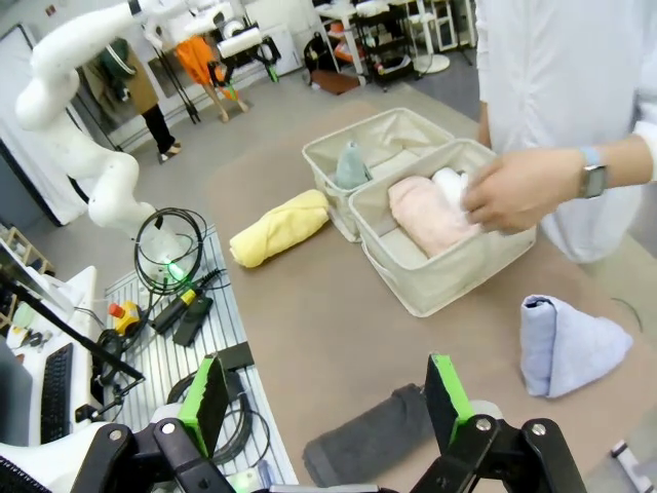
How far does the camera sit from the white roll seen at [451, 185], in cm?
About 68.6 cm from the camera.
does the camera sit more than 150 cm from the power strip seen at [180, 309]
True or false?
false
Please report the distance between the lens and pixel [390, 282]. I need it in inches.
Looks like 25.8 in.
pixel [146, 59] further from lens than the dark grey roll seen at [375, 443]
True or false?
true
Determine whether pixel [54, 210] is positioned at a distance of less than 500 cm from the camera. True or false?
true
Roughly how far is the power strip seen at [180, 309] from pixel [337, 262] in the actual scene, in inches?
Roughly 19.8 in.
